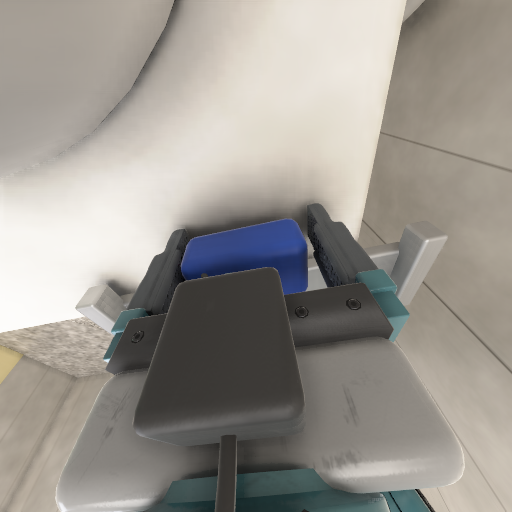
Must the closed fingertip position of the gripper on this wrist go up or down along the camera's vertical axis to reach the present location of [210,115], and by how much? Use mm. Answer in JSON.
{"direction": "up", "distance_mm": 59}

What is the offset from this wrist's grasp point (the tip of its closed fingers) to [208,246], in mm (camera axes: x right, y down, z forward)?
(-24, 14, -34)

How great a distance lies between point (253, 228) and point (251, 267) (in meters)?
0.028

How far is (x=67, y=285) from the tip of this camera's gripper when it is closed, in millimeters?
180

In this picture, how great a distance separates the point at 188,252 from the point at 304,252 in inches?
2.82

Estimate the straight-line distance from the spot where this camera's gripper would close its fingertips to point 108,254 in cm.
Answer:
12.0

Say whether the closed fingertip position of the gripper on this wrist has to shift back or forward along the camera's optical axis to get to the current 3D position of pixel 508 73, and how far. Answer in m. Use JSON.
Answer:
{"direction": "forward", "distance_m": 0.125}

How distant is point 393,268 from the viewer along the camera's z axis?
0.186 meters

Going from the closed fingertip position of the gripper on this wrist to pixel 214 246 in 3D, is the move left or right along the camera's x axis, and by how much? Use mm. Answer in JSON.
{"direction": "left", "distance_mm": 20}

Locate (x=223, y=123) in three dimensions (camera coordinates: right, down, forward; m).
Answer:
(-0.019, -0.077, 0.112)

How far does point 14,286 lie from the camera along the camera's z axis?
0.586 ft

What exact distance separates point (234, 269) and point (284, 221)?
4.6cm

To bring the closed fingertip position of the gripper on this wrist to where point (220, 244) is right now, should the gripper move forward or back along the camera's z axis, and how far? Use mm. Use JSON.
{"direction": "back", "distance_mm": 35}

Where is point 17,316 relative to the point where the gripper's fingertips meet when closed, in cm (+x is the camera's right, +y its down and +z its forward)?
(-24.7, 8.4, 4.9)

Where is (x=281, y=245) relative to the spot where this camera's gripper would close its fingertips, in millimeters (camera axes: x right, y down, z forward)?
(21, 14, -45)

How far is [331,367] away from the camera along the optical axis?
53 mm

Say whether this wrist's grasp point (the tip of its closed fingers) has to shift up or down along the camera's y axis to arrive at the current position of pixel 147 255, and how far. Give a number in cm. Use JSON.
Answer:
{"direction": "down", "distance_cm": 1.9}

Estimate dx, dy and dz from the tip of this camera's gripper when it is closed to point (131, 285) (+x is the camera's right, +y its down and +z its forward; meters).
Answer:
(-0.116, 0.049, 0.034)

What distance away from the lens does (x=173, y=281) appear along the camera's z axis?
0.395 feet

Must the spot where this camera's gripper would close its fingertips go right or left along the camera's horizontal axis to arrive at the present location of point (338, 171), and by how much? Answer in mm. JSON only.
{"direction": "right", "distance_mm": 64}
